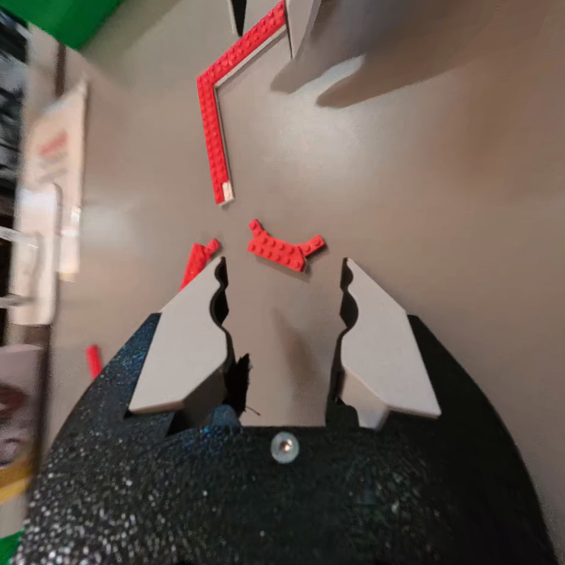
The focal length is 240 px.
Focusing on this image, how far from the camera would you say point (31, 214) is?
42.0cm

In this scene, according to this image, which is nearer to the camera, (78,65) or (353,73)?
(353,73)

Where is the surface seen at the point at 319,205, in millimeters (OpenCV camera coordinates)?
(26, -54, 166)

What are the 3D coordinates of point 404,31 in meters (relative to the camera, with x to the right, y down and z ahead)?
(0.074, -0.153, 0.145)

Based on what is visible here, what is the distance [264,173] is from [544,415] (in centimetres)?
21.6

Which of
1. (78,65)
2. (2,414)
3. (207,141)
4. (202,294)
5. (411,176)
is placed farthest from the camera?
(78,65)

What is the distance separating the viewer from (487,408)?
0.199 feet

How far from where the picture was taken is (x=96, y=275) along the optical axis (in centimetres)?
30.6

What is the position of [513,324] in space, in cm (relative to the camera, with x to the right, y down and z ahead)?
(11.2, 2.0, 11.5)

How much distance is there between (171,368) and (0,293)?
1816 mm

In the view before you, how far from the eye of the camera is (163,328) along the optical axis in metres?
0.08

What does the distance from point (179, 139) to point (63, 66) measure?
1.244 ft

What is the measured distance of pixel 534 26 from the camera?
0.12 meters

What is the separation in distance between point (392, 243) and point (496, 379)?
85 mm

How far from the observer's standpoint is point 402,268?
0.456ft

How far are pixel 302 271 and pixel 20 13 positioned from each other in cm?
53.5

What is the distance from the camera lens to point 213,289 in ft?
0.34

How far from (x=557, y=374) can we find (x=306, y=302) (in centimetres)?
12.6

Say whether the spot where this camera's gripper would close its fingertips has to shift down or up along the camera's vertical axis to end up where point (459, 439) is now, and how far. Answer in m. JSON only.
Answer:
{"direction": "down", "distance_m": 0.051}

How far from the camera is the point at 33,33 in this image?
0.49m

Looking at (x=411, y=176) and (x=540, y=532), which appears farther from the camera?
(x=411, y=176)

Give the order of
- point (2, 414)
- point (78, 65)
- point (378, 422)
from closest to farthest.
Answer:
1. point (378, 422)
2. point (2, 414)
3. point (78, 65)

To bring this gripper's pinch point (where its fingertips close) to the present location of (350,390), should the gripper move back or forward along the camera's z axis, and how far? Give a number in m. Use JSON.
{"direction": "back", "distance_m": 0.082}

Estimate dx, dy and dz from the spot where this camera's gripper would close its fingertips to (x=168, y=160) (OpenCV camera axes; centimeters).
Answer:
(-12.1, -11.4, 9.8)

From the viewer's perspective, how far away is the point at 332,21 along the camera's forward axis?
0.17m

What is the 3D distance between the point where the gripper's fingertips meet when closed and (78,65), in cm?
50.7

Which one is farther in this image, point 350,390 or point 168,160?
point 168,160
